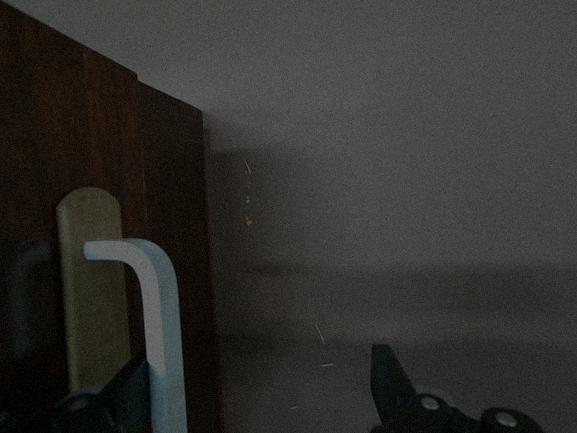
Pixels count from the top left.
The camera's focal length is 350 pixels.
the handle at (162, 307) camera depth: 130 millimetres
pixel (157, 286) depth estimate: 129 millimetres
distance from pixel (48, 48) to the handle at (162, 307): 110 millimetres
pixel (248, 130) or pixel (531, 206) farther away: pixel (248, 130)
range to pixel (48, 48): 135 millimetres
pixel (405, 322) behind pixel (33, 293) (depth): 126 millimetres
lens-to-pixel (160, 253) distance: 136 millimetres
